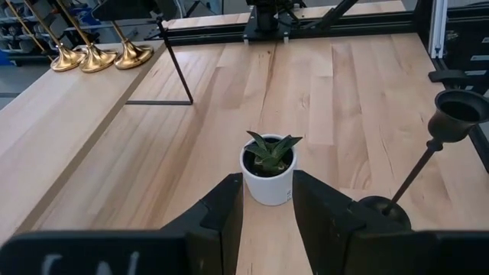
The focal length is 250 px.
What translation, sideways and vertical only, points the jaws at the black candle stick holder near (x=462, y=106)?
right by 5.4 inches / up by 0.8 inches

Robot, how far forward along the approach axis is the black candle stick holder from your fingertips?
2.7 inches

